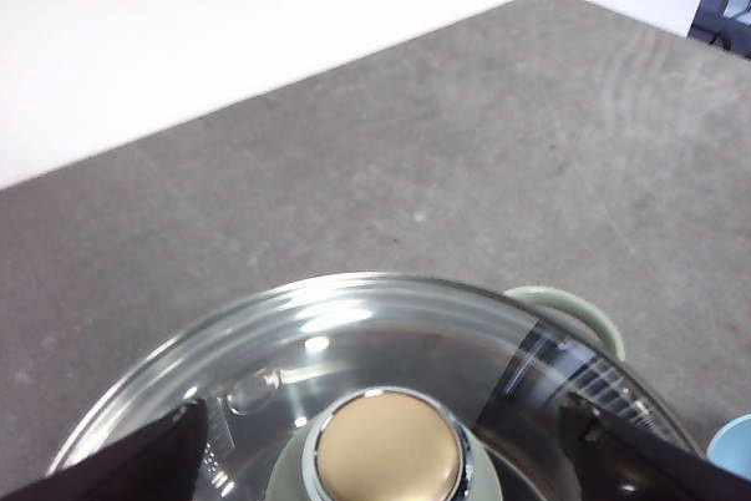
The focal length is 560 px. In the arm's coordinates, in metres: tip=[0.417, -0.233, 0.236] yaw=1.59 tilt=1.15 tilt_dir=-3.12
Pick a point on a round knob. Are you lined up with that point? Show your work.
Round knob: pixel (386, 465)
Going straight down, the gripper lands at: (385, 474)
Error right in the picture ≈ 0.000 m
Error up in the picture ≈ 0.003 m
Picture right, in the arm's axes = (cos(yaw), sin(yaw)) = (cos(1.59), sin(1.59)) = (-0.019, 1.000)
Picture up, in the arm's axes = (-sin(yaw), cos(yaw)) = (-1.000, -0.019)
Move = error right × picture right + error up × picture up = 0.000 × (-0.019, 1.000) + 0.003 × (-1.000, -0.019) = (-0.003, 0.000) m
New position = tip + move = (0.417, -0.233) + (-0.003, 0.000) = (0.414, -0.233) m
Distance to move = √((-0.003)² + 0.000²) = 0.003 m
Lined up (within 0.02 m)? 0.003 < 0.02, so yes
